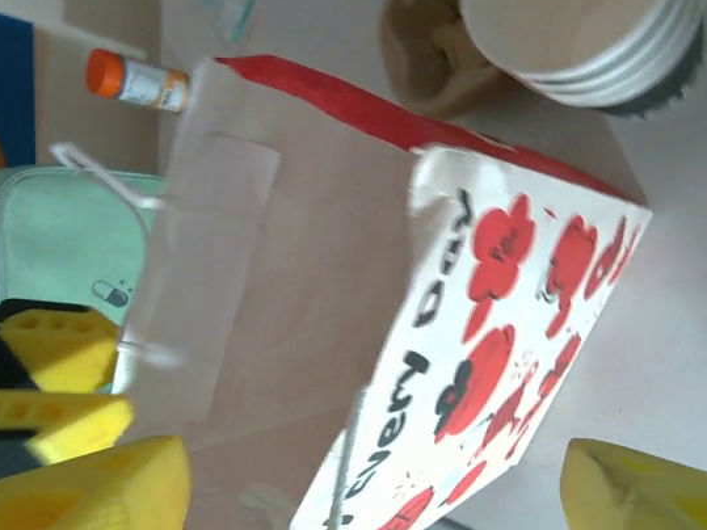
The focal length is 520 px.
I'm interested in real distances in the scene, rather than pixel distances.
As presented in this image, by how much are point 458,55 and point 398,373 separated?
30.1 centimetres

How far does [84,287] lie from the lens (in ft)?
1.725

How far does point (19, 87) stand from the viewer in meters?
0.653

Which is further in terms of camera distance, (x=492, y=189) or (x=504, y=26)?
(x=504, y=26)

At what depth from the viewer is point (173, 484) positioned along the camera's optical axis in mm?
89

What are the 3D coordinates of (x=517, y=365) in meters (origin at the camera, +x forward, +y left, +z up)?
(0.244, -0.079, -0.048)

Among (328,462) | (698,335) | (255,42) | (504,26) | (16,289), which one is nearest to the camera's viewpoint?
(328,462)

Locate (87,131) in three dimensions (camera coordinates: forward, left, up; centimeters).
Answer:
(71.8, 36.5, 18.3)

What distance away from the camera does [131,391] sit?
0.233 meters

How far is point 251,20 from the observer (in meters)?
0.581

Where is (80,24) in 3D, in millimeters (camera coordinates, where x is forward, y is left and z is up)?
(705, 366, 323)

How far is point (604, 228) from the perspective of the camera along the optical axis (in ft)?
0.845

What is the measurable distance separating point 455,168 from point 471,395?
4.39 inches

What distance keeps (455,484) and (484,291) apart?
13.9 cm

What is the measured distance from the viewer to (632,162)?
0.332 metres

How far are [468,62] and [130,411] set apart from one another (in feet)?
1.039

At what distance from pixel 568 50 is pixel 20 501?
330 millimetres

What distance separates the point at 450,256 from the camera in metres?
0.150

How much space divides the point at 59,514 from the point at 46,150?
73.0 cm

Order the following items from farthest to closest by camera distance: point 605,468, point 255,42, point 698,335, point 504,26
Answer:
point 255,42
point 698,335
point 504,26
point 605,468

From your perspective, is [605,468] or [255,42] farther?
[255,42]

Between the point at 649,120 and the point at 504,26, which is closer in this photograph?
the point at 504,26

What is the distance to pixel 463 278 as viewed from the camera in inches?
6.38
